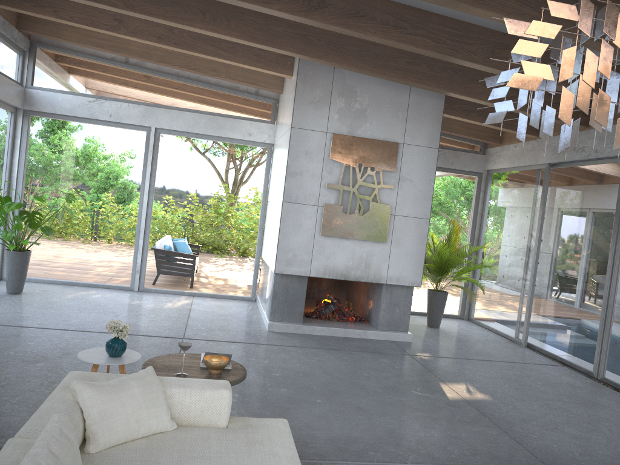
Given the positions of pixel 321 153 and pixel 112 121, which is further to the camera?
pixel 112 121

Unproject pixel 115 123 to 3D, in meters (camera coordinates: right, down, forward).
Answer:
(-3.11, -1.74, 8.58)

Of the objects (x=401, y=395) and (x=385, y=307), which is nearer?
(x=401, y=395)

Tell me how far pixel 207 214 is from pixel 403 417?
17.8 feet

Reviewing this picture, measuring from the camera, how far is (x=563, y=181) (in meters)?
7.64

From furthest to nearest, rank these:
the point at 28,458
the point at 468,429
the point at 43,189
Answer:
the point at 43,189 → the point at 468,429 → the point at 28,458

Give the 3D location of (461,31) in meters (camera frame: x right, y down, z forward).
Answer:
(1.53, -2.03, 5.40)

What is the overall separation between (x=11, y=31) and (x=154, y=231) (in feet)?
11.5

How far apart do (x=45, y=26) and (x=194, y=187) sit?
3.17m

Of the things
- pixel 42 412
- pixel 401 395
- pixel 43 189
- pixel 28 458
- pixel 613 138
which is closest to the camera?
pixel 28 458

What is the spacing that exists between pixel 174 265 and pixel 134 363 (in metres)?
3.92

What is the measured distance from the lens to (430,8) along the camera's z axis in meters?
5.27

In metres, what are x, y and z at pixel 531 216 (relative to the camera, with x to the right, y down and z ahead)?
(3.38, -0.24, 8.19)

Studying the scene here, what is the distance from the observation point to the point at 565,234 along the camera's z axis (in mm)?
7494

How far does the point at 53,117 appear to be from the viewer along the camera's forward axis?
842cm

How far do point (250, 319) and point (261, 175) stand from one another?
8.59ft

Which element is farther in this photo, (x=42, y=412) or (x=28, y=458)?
(x=42, y=412)

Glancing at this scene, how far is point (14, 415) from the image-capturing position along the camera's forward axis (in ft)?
12.1

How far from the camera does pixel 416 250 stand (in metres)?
7.35

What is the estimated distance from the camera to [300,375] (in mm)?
5325

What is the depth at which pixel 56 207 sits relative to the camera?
28.0ft

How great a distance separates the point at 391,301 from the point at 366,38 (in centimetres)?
363

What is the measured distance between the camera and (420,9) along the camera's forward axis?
5.32 m
